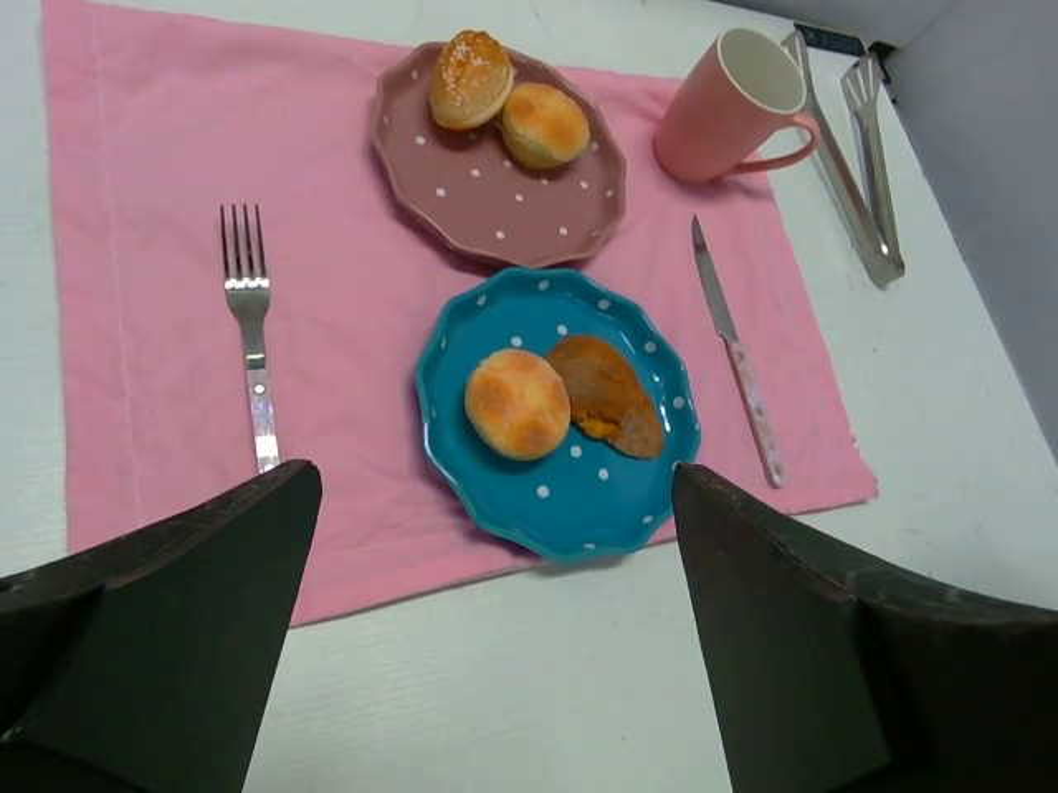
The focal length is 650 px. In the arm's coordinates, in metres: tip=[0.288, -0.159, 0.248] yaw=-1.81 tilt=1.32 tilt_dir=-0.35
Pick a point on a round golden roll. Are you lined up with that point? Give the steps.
Round golden roll: at (516, 400)
Going straight down, the gripper lands at: (340, 593)
Offset right in the image ≈ 0.081 m
Offset up in the image ≈ 0.106 m
Image right, in the arm's axes = (cos(yaw), sin(yaw)) = (cos(-1.81), sin(-1.81)) = (-0.237, -0.972)
Image up, in the arm's axes = (-sin(yaw), cos(yaw)) = (0.972, -0.237)
Move = offset right × image right + offset up × image up = 0.081 × (-0.237, -0.972) + 0.106 × (0.972, -0.237) = (0.084, -0.104) m
New position = tip + move = (0.288, -0.159) + (0.084, -0.104) = (0.372, -0.263) m
Length of the move = √(0.084² + (-0.104)²) = 0.134 m
Lined up (within 0.02 m)? 0.134 ≥ 0.02, so no
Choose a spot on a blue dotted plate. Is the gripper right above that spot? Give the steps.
Blue dotted plate: at (586, 503)
Going straight down, the gripper lands at: (340, 593)
Offset right in the image ≈ 0.143 m
Offset up in the image ≈ 0.062 m
Image right, in the arm's axes = (cos(yaw), sin(yaw)) = (cos(-1.81), sin(-1.81)) = (-0.237, -0.972)
Image up, in the arm's axes = (-sin(yaw), cos(yaw)) = (0.972, -0.237)
Move = offset right × image right + offset up × image up = 0.143 × (-0.237, -0.972) + 0.062 × (0.972, -0.237) = (0.026, -0.154) m
New position = tip + move = (0.288, -0.159) + (0.026, -0.154) = (0.314, -0.313) m
Length of the move = √(0.026² + (-0.154)²) = 0.156 m
Lined up (within 0.02 m)? 0.156 ≥ 0.02, so no
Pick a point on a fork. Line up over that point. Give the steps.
Fork: at (248, 289)
Going straight down, the gripper lands at: (340, 593)
Offset right in the image ≈ -0.072 m
Offset up in the image ≈ 0.169 m
Image right, in the arm's axes = (cos(yaw), sin(yaw)) = (cos(-1.81), sin(-1.81)) = (-0.237, -0.972)
Image up, in the arm's axes = (-sin(yaw), cos(yaw)) = (0.972, -0.237)
Move = offset right × image right + offset up × image up = -0.072 × (-0.237, -0.972) + 0.169 × (0.972, -0.237) = (0.181, 0.030) m
New position = tip + move = (0.288, -0.159) + (0.181, 0.030) = (0.469, -0.129) m
Length of the move = √(0.181² + 0.030²) = 0.183 m
Lined up before the move (within 0.02 m)? 0.183 ≥ 0.02, so no
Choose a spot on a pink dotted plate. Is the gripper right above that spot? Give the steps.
Pink dotted plate: at (501, 213)
Going straight down, the gripper lands at: (340, 593)
Offset right in the image ≈ 0.081 m
Offset up in the image ≈ 0.263 m
Image right, in the arm's axes = (cos(yaw), sin(yaw)) = (cos(-1.81), sin(-1.81)) = (-0.237, -0.972)
Image up, in the arm's axes = (-sin(yaw), cos(yaw)) = (0.972, -0.237)
Move = offset right × image right + offset up × image up = 0.081 × (-0.237, -0.972) + 0.263 × (0.972, -0.237) = (0.236, -0.141) m
New position = tip + move = (0.288, -0.159) + (0.236, -0.141) = (0.524, -0.300) m
Length of the move = √(0.236² + (-0.141)²) = 0.275 m
Lined up (within 0.02 m)? 0.275 ≥ 0.02, so no
